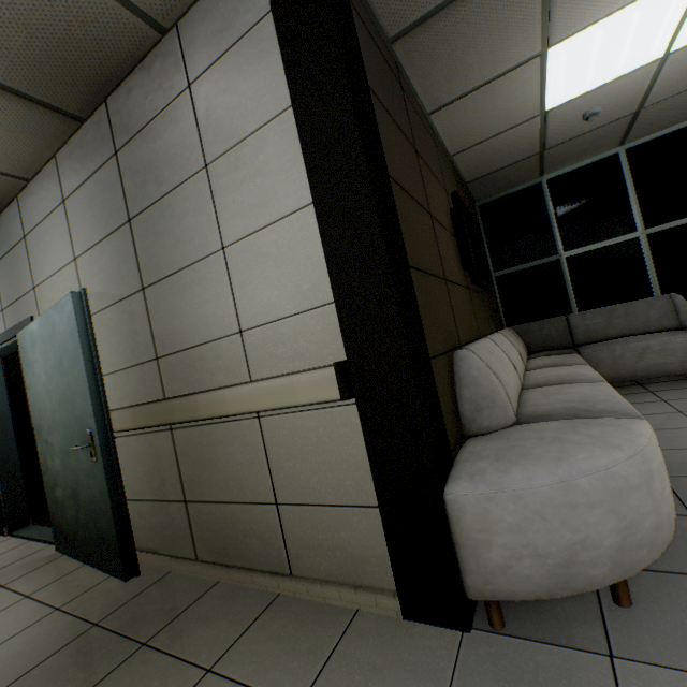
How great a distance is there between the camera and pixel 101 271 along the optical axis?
2596 mm

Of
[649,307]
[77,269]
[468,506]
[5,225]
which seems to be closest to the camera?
[468,506]

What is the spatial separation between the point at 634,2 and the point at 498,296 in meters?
3.75

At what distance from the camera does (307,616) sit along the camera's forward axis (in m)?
1.69

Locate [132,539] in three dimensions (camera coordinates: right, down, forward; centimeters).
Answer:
(-146, 135, 237)

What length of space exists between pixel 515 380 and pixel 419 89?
256 cm

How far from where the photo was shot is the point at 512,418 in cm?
199

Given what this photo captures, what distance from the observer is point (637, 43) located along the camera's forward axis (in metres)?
2.94

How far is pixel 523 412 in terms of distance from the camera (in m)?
2.17

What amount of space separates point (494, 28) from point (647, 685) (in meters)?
3.63

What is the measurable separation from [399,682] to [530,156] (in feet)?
18.2

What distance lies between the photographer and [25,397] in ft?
14.8

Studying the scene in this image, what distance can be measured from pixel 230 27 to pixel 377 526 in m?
2.64

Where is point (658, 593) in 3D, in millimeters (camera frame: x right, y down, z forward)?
(1282, 1015, 1397)

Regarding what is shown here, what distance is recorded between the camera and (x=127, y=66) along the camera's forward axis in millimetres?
2170

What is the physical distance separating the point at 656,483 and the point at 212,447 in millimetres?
2222

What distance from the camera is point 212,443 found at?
6.97 feet

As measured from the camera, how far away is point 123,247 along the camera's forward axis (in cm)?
243

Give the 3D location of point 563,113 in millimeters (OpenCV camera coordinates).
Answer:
(2393, -2510, 3744)

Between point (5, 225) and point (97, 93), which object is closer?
point (97, 93)

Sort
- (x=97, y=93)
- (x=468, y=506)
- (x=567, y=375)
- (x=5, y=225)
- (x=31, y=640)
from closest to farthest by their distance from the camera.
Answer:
(x=468, y=506) < (x=31, y=640) < (x=97, y=93) < (x=567, y=375) < (x=5, y=225)

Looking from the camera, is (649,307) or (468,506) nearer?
(468,506)

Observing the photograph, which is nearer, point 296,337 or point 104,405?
point 296,337
